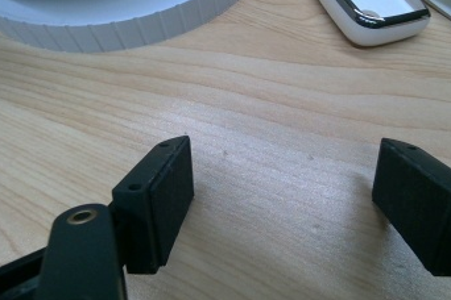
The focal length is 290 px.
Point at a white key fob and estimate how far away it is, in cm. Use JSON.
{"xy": [380, 16], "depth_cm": 12.9}
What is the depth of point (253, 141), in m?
0.116
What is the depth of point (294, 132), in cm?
11.8
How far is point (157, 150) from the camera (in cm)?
8.1
